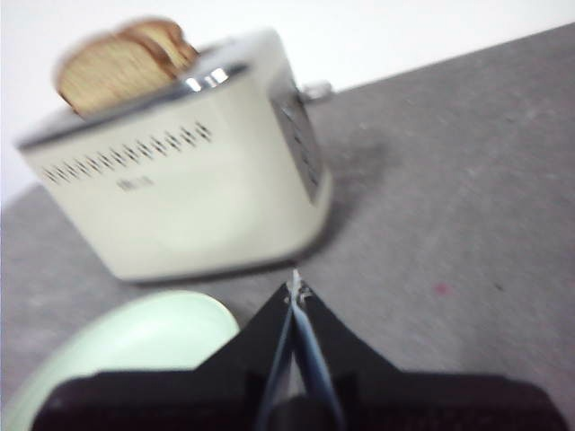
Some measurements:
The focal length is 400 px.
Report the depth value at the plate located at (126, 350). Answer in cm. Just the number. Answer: 35.4
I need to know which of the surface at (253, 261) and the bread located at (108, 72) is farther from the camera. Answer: surface at (253, 261)
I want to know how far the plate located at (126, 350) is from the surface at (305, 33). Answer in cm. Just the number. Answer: 57.4
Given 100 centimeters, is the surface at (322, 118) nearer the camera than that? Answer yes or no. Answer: Yes
